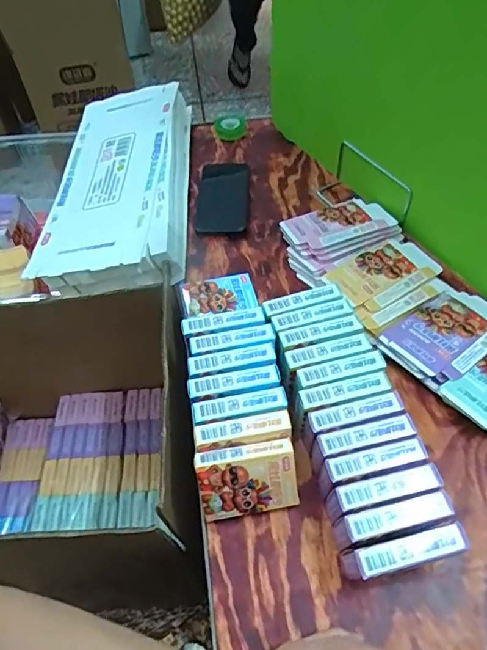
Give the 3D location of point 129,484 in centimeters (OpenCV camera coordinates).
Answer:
(-20.0, 27.9, 82.5)

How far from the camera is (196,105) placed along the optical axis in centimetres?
205.8

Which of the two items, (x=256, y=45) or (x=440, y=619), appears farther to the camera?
(x=256, y=45)

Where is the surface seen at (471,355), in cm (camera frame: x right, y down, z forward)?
(26.3, 3.6, 54.4)

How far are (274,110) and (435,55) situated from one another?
30.6cm

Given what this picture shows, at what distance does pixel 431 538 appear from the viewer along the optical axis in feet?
1.270

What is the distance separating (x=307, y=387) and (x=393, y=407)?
0.085 m

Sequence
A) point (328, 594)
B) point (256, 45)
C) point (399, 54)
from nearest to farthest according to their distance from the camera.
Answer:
1. point (328, 594)
2. point (399, 54)
3. point (256, 45)

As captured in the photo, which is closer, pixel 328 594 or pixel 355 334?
pixel 328 594

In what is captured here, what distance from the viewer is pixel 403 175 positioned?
38.38 inches

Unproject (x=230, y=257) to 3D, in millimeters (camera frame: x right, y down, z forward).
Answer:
(-18, -97, 681)

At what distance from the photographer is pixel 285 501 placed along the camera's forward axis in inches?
17.87

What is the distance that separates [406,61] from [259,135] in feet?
0.991

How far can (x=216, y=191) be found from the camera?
0.760m

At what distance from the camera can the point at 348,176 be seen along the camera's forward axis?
2.483 feet

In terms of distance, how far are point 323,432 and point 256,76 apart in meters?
1.954

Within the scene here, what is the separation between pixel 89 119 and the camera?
2.783 feet

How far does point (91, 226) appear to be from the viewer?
69.9cm

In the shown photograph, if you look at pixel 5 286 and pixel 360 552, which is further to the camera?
pixel 5 286

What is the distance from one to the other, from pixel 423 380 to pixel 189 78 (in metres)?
2.071

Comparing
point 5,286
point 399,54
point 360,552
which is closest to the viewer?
point 360,552

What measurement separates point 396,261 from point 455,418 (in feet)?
0.731

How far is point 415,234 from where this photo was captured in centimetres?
104.7
